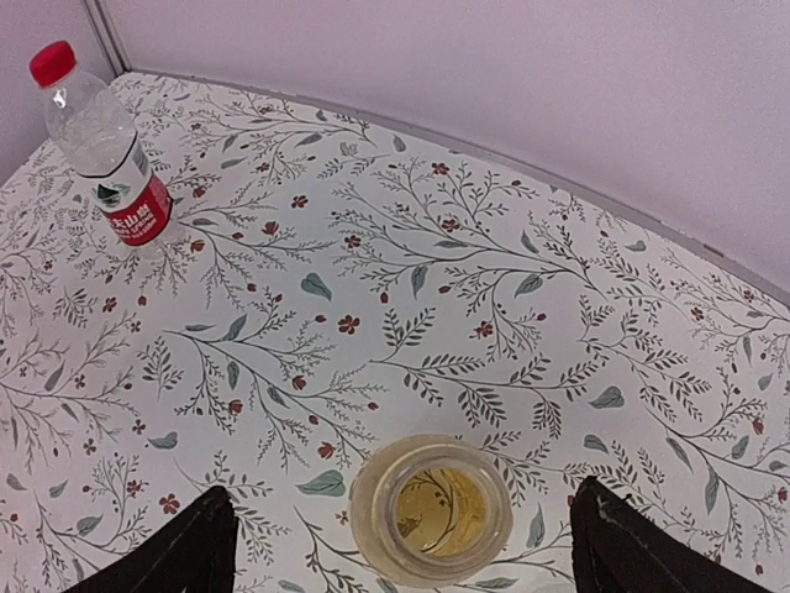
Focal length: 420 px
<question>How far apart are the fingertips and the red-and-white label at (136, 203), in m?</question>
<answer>about 0.320 meters</answer>
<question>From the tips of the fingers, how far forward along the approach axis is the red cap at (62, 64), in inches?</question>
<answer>about 6.6 inches</answer>
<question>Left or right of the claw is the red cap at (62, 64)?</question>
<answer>left</answer>
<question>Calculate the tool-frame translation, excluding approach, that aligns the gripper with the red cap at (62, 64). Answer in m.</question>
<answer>0.216 meters left and 0.143 meters up</answer>
